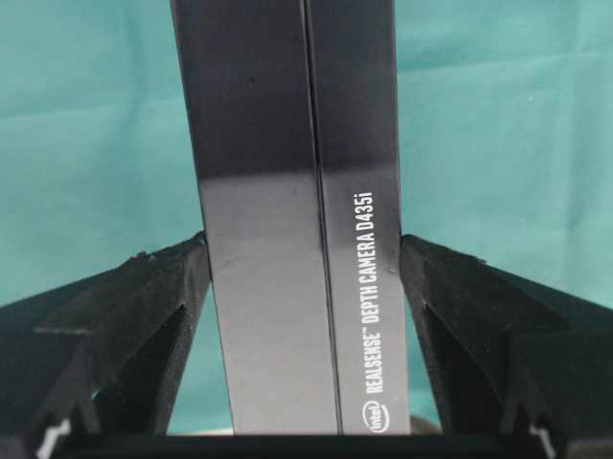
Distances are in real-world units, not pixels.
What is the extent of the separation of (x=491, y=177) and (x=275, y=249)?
0.249 m

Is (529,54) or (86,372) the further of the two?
(529,54)

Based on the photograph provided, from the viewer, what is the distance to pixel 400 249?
6.25 inches

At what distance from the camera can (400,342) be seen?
6.69 inches

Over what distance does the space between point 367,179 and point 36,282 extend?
0.967 ft

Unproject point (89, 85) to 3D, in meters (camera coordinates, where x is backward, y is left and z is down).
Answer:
(-0.339, 0.116, -0.078)

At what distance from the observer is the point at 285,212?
0.158 metres

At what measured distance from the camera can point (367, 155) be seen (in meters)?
0.153

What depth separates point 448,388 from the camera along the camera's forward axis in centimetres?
12.7

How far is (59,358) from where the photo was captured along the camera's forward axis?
9.1cm

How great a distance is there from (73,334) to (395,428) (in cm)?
11.3

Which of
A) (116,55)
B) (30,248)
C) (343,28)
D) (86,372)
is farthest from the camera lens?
(30,248)

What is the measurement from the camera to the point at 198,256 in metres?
0.153

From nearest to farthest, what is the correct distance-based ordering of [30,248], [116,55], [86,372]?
[86,372] → [116,55] → [30,248]

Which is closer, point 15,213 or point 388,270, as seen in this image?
point 388,270

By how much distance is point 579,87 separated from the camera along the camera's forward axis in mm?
356

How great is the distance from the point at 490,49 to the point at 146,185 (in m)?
0.214

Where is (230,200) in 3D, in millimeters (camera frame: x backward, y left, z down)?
(-156, 17, -6)

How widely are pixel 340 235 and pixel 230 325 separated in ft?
0.129

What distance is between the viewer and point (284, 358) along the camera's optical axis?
0.171 meters

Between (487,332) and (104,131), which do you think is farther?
(104,131)

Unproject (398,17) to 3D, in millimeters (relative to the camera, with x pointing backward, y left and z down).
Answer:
(-335, -56, -114)
